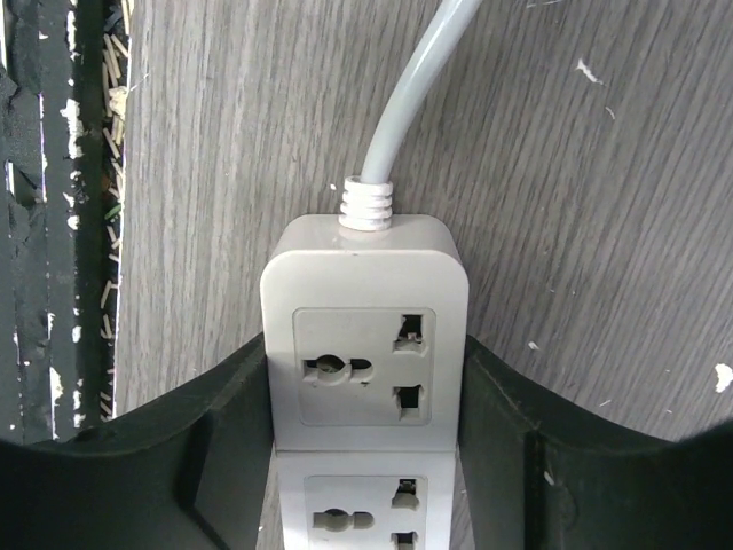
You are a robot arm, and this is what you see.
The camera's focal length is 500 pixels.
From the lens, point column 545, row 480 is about 6.5 cm away.
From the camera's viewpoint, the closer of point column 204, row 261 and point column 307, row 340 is point column 307, row 340.
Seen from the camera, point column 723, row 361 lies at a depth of 15.2 cm.
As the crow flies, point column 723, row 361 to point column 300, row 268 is 13.6 cm.
